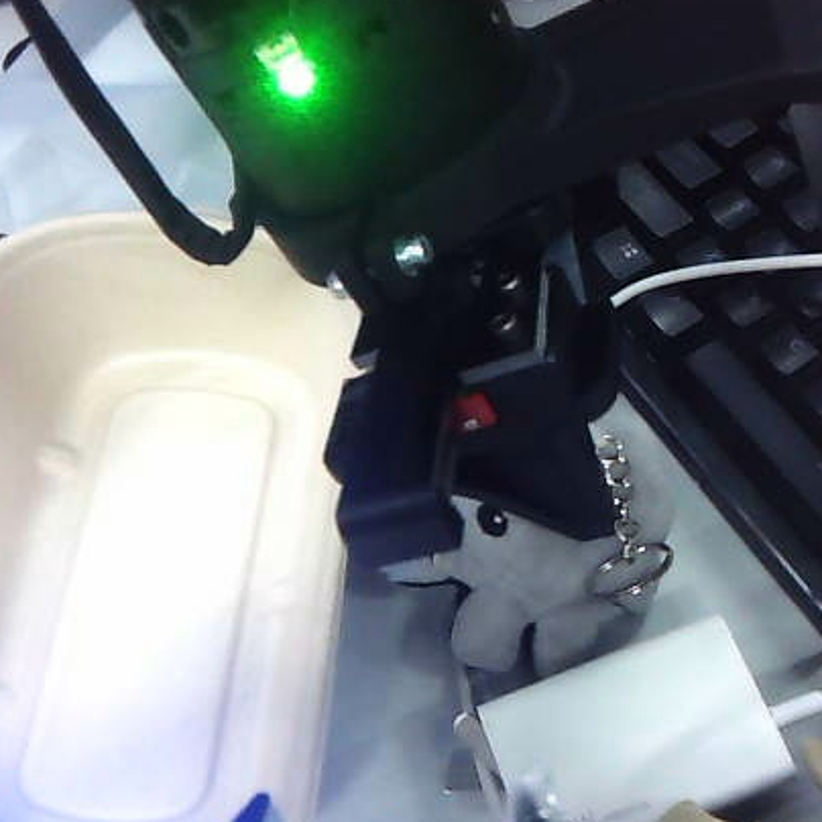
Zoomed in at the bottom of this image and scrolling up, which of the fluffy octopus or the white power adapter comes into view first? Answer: The white power adapter
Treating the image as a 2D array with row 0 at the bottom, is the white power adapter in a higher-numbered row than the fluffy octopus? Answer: No
